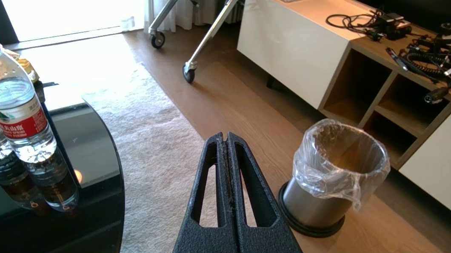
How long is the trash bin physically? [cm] 36.2 cm
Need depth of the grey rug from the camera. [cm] 114.6 cm
